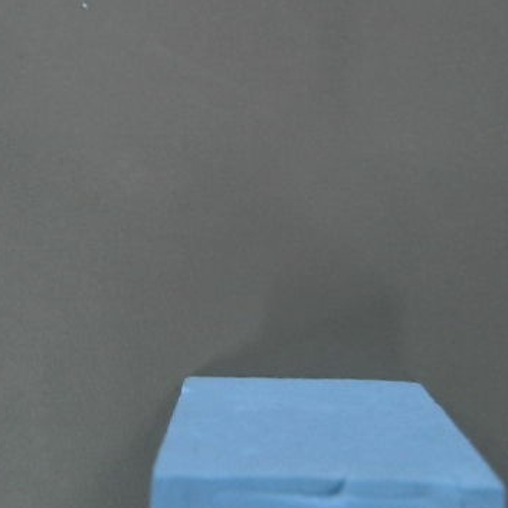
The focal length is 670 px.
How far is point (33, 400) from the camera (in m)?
0.18
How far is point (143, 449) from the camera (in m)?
0.18
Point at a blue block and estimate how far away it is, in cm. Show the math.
Location: (259, 452)
Opposite edges: (160, 452), (477, 452)
Apparent span = 477 - 160 = 317 px
Physical span: about 5.9 cm
Distance = focal length * physical span / apparent span = 670 * 5.9 / 317 = 12.5 cm
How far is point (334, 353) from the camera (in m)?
0.18
